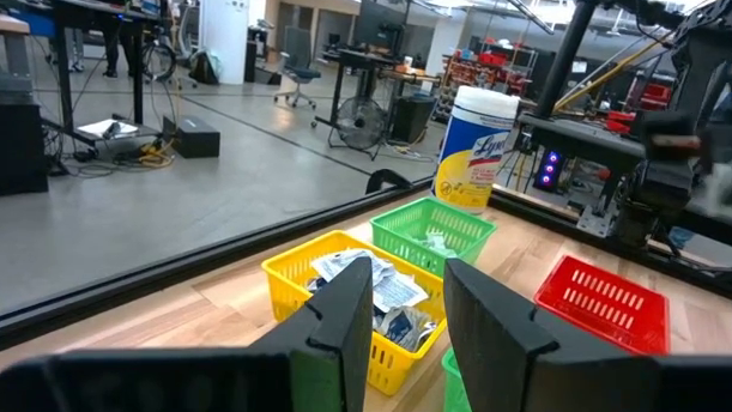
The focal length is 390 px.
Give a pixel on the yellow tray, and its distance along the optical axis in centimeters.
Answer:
[389,363], 30.7 centimeters

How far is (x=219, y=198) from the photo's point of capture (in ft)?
8.047

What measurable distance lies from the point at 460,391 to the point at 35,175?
262.7 cm

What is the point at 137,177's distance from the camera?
253.9cm

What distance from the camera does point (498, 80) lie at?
4101 mm

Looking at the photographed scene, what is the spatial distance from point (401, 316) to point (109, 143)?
3142 mm

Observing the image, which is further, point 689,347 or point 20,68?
point 20,68

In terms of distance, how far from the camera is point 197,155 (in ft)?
10.102

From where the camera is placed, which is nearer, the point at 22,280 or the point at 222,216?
the point at 22,280

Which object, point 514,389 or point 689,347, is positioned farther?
point 689,347

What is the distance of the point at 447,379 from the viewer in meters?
0.286

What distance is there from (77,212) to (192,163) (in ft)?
3.050

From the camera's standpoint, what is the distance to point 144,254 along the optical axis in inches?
71.90

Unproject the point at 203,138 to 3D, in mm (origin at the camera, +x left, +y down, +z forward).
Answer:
(1271, -528, 3047)

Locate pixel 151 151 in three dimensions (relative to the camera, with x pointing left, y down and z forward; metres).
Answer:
(1.613, -0.410, 2.937)

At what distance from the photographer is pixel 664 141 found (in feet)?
1.911

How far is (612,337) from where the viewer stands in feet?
1.398

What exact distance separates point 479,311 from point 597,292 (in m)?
0.470
